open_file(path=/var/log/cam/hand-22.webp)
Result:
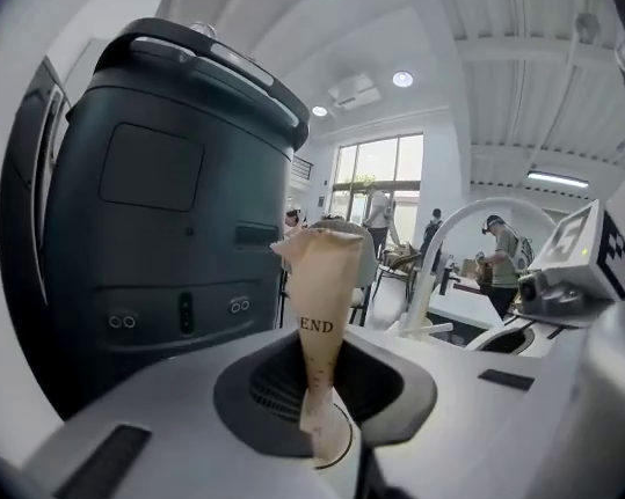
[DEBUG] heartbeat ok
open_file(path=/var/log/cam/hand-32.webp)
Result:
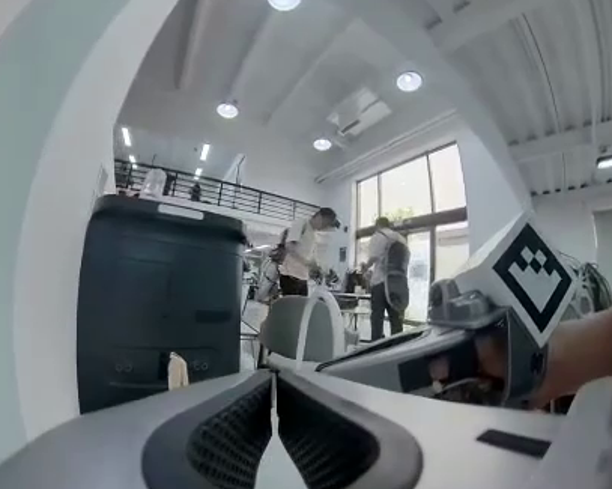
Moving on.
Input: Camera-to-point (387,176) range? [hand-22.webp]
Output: 5.031 m
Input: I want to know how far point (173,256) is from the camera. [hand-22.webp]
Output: 0.252 m
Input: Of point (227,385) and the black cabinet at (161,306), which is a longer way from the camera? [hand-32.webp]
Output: the black cabinet at (161,306)
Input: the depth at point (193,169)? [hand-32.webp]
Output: 5.799 m
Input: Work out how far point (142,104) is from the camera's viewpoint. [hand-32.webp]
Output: 4.376 m
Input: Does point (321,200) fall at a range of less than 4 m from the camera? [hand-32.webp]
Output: nope
